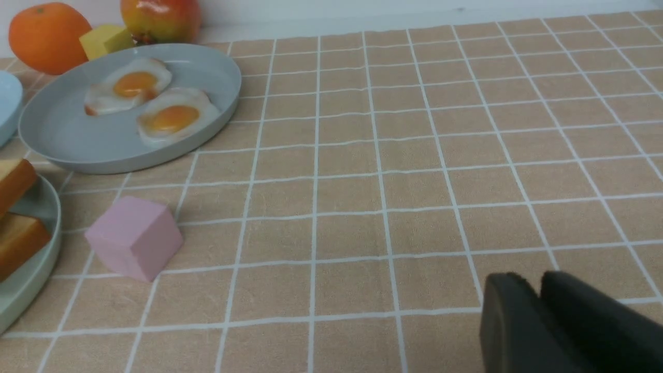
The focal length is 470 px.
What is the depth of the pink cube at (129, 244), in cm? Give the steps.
Real size: about 5.3 cm
Endpoints: (108, 268), (165, 205)
Apparent size = sqrt((165 - 108)^2 + (268 - 205)^2) = 85 px
Depth = focal length * real size / apparent size = 470 * 5.3 / 85 = 29.3 cm
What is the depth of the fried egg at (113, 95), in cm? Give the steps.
Real size: about 8.5 cm
Endpoints: (85, 111), (165, 67)
Apparent size = sqrt((165 - 85)^2 + (111 - 67)^2) = 91 px
Depth = focal length * real size / apparent size = 470 * 8.5 / 91 = 43.9 cm
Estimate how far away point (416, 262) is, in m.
0.28
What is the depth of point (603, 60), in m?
0.43
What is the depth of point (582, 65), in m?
0.43
